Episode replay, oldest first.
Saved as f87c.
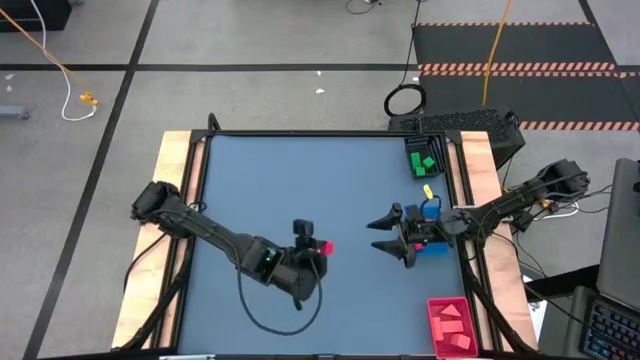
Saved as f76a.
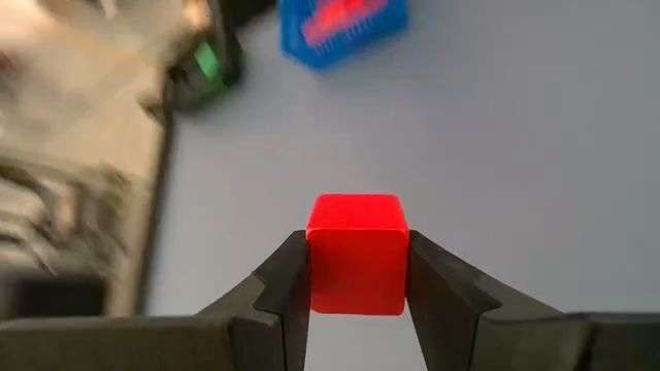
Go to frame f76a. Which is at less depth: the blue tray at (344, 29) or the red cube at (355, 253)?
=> The red cube
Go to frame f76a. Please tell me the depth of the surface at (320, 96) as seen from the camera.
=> 40.9 cm
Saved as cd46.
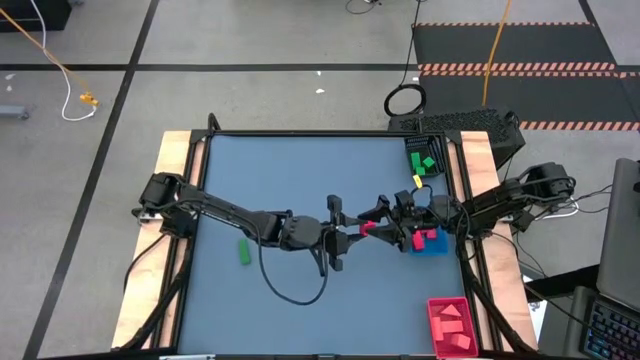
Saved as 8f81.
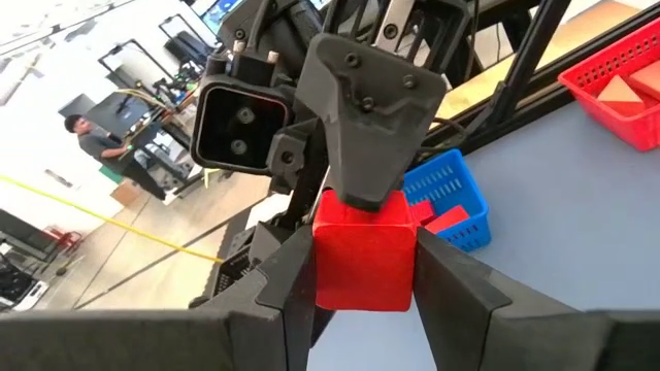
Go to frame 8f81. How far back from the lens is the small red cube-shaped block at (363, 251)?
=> 9.7 cm
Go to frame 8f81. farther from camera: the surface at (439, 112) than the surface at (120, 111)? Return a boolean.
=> False
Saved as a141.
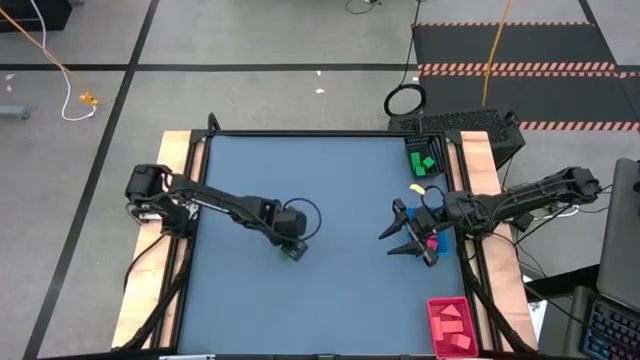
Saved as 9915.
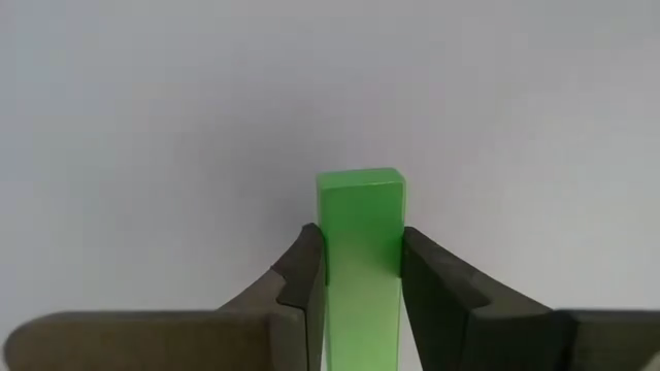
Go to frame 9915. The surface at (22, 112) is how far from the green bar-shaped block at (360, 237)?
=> 10.0 cm
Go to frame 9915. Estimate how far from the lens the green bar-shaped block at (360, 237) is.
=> 9.8 cm
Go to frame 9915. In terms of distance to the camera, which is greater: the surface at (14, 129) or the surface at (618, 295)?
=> The surface at (618, 295)
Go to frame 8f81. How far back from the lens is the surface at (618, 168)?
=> 31.5 cm
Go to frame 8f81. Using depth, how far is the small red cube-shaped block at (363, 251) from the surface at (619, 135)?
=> 36.1 cm
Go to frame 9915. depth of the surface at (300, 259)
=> 8.1 cm
